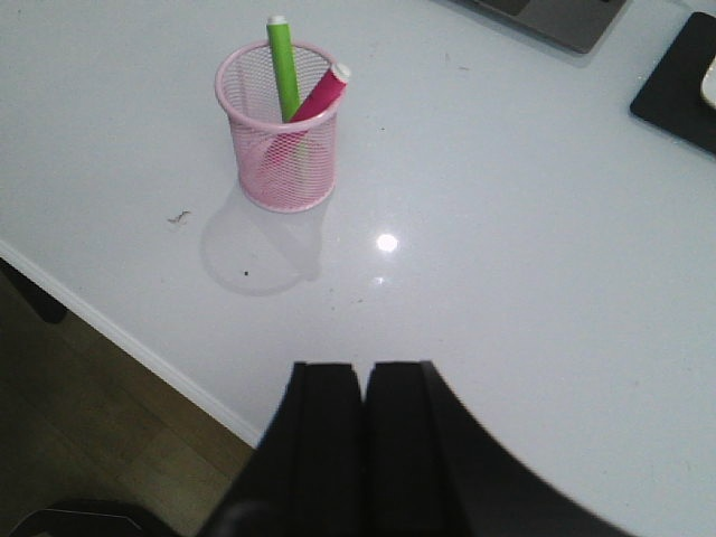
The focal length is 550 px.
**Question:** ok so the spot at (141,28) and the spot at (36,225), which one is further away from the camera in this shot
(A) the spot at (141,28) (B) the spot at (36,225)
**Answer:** A

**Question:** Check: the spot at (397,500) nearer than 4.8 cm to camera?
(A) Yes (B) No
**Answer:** B

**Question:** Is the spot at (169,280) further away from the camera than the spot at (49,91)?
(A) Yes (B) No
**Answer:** B

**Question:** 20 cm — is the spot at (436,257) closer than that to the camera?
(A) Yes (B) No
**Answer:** B

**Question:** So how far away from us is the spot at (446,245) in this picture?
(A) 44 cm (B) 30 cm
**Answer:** A

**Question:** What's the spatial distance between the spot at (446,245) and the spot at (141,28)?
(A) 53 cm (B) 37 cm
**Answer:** B

